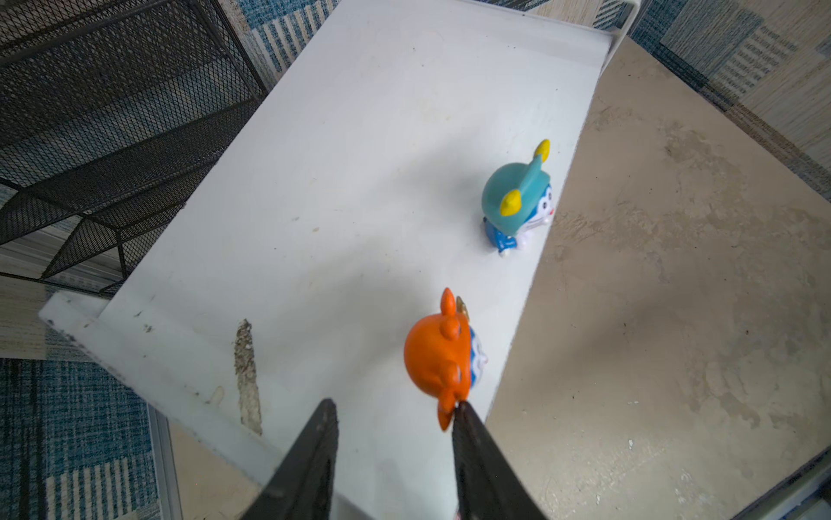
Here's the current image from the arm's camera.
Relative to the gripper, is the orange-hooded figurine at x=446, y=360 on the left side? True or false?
false
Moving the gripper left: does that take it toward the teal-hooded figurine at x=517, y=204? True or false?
false
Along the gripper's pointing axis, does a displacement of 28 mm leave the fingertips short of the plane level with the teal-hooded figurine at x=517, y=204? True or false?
true
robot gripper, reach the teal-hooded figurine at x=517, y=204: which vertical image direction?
up
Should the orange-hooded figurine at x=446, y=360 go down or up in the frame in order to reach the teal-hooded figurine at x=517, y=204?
up
